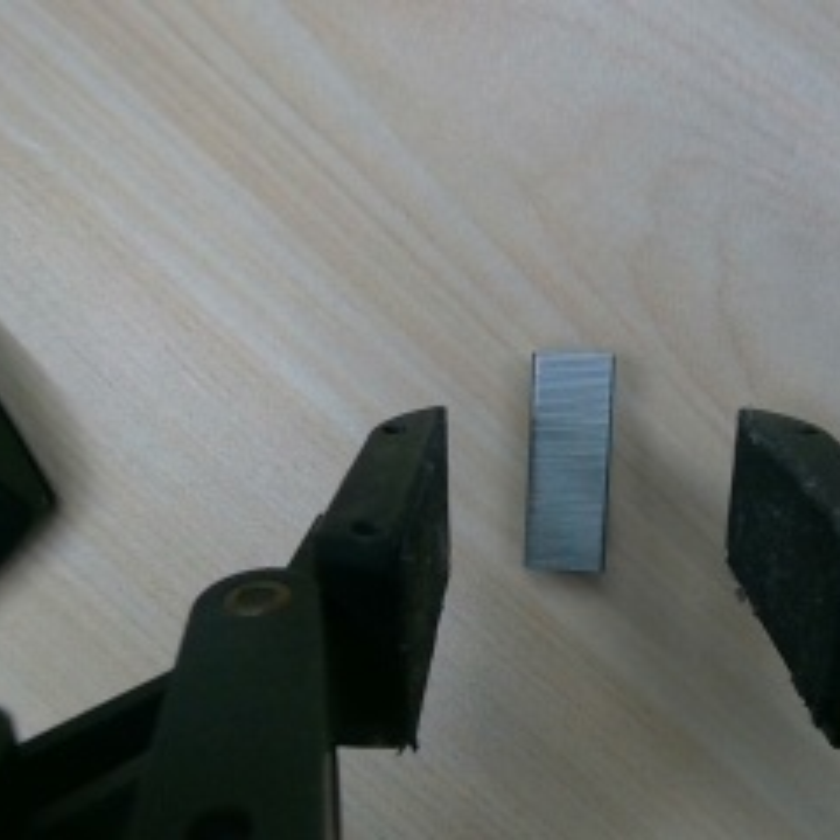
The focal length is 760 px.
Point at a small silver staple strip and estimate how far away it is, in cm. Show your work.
Position in the image: (572, 372)
Edge pixels: (565, 567), (574, 351)
Size in pixels = sqrt((574 - 565)^2 + (567 - 351)^2) = 216 px
Real size ≈ 3.4 cm
Distance from the camera = focal length * real size / size in pixels = 760 * 3.4 / 216 = 12.0 cm
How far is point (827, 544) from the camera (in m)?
0.07
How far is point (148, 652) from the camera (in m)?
0.13
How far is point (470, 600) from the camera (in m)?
0.13
